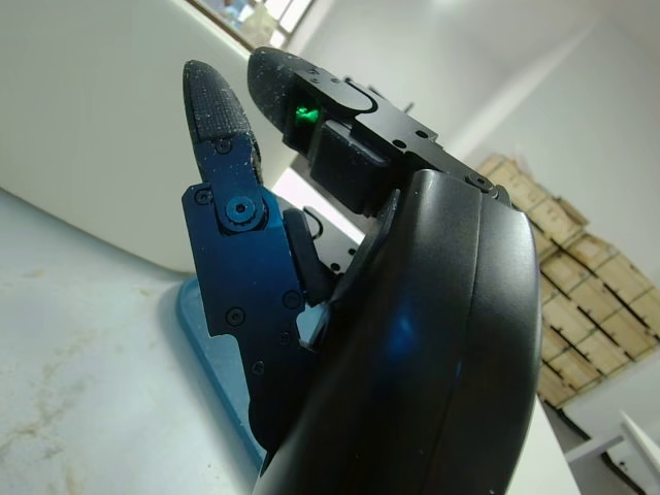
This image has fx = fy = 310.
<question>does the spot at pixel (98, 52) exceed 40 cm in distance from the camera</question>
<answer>no</answer>
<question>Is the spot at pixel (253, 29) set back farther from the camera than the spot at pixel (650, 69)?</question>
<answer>no</answer>
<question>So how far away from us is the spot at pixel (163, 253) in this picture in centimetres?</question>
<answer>roughly 25.8 cm</answer>
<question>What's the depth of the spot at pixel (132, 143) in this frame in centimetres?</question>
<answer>roughly 20.9 cm</answer>
